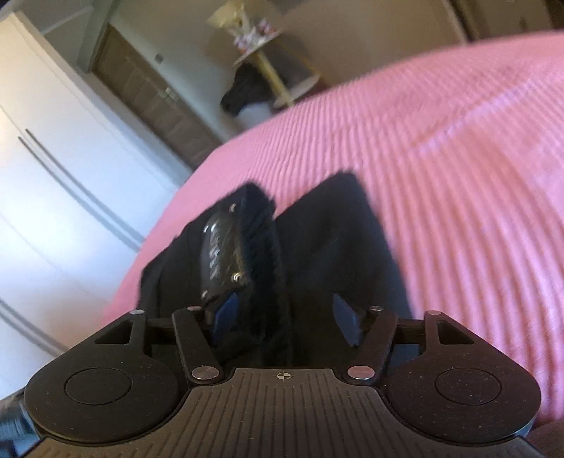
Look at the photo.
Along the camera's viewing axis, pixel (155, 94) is eight feet out.
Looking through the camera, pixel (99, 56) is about seven feet away.
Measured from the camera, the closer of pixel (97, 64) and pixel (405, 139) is pixel (405, 139).
